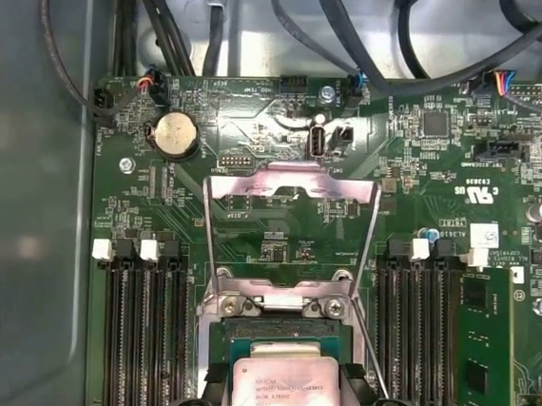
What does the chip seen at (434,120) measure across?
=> 11 mm
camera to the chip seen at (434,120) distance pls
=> 178 mm
